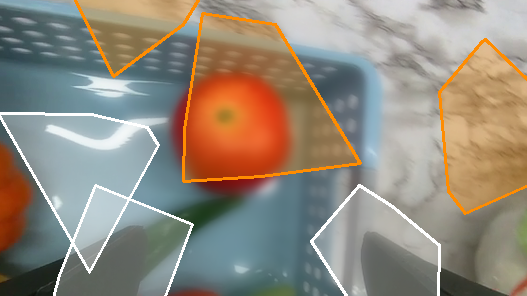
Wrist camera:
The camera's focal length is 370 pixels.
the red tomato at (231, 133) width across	69 mm
